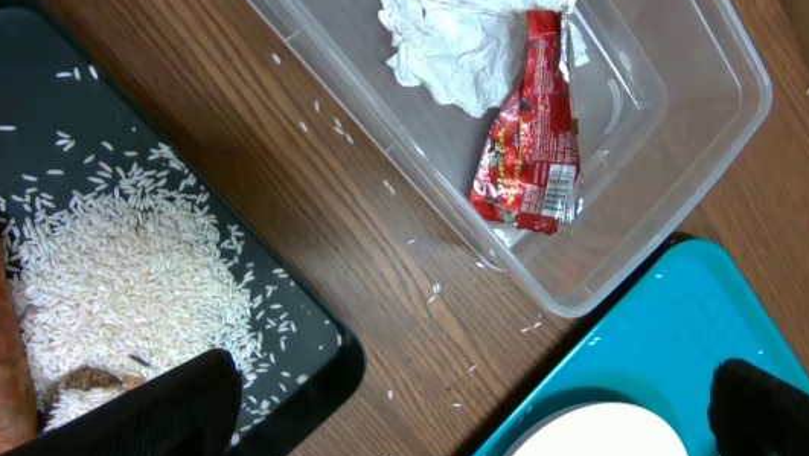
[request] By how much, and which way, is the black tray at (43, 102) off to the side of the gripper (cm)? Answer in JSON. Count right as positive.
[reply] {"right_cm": -21.6}
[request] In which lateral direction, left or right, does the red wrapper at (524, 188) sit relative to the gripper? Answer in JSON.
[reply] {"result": "right"}
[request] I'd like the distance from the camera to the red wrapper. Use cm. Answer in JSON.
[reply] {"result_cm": 31.4}
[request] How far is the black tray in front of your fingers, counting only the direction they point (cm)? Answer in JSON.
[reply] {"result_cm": 17.0}
